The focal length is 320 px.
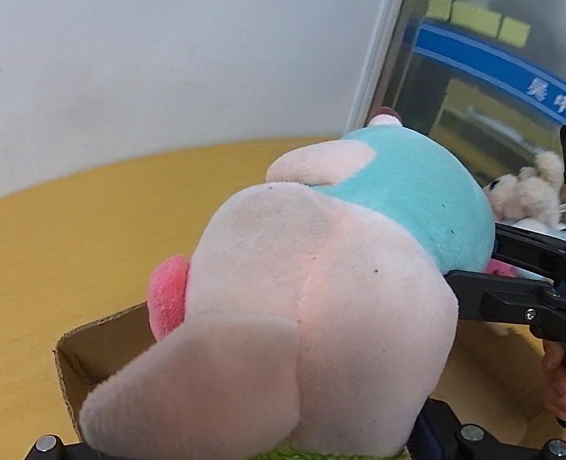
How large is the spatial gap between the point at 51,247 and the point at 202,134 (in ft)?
1.425

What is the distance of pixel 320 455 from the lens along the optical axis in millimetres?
73

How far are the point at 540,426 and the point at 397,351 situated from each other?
0.355 meters

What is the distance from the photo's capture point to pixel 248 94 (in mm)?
705

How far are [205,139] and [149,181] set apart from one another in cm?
22.3

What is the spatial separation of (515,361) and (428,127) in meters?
0.761

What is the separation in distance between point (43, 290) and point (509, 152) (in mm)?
1002

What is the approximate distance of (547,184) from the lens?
1.708 ft

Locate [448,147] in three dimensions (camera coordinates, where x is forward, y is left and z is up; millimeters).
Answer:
(832, -477, 258)

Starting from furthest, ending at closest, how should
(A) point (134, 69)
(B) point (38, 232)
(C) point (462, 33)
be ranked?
(C) point (462, 33) → (A) point (134, 69) → (B) point (38, 232)

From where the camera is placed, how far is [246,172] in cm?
61.3

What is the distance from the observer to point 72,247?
1.229ft

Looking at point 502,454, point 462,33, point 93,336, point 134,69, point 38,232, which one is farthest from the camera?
point 462,33

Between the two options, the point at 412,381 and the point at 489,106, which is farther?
the point at 489,106

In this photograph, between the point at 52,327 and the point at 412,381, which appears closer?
the point at 412,381

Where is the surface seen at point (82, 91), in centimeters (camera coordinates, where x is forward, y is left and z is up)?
(47.9, 37.8, 27.6)

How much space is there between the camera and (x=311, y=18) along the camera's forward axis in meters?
0.650

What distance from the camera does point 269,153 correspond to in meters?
0.704

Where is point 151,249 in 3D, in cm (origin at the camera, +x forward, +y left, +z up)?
(39.9, 17.4, -2.2)

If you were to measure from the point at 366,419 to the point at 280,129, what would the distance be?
0.816 m

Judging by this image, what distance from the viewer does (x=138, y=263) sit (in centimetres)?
37.6

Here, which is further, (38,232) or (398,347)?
(38,232)

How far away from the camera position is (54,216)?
0.420m
